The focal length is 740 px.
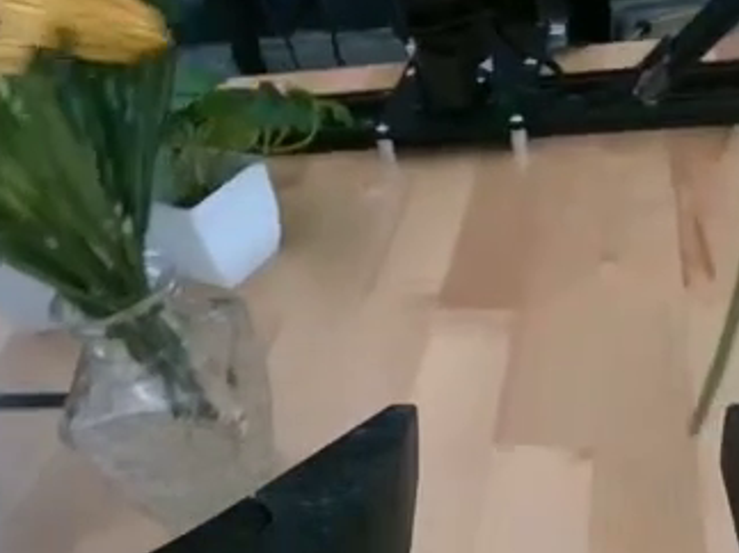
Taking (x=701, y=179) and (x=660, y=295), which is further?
(x=701, y=179)

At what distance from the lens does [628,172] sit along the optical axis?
516 mm

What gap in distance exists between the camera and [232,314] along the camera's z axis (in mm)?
326

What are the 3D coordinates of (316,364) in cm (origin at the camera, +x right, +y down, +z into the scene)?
(-2.8, 5.1, 43.2)

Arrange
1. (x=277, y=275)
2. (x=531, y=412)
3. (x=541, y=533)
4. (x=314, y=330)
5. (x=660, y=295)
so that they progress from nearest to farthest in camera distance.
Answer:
(x=541, y=533) → (x=531, y=412) → (x=660, y=295) → (x=314, y=330) → (x=277, y=275)

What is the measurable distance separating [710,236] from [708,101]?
156 mm

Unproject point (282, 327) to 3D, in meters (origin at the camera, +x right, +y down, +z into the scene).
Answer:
(-0.051, 0.032, 0.466)

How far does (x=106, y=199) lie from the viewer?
0.817ft

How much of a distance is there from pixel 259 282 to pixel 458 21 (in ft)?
0.781

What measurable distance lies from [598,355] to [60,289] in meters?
0.253

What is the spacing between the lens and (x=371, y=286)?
0.479 m

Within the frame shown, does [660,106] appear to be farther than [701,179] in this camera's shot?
Yes

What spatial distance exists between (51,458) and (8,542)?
5.2cm

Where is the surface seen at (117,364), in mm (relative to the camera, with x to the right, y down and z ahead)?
(-93, 34, 293)

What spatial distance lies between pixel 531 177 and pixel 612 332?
18.3cm

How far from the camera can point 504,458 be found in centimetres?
34.2

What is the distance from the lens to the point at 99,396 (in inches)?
11.75

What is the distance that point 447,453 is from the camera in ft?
1.158

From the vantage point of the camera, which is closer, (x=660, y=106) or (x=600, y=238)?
(x=600, y=238)

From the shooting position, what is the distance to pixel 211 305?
0.323 m

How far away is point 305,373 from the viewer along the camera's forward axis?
1.401 ft

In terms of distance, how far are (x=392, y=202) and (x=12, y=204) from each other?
35.3 cm

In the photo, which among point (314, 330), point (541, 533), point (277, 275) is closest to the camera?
point (541, 533)
